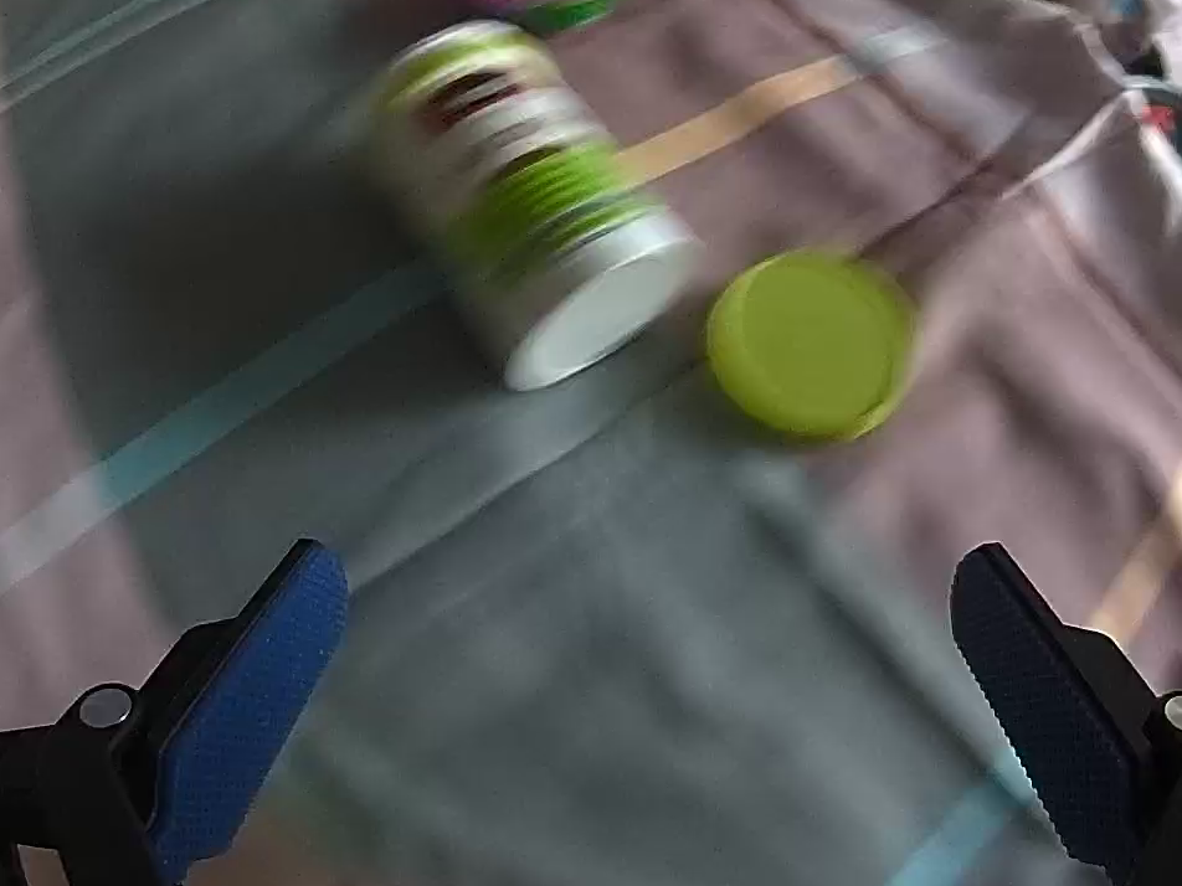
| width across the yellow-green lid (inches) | 2.2 |
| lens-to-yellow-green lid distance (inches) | 8.1 |
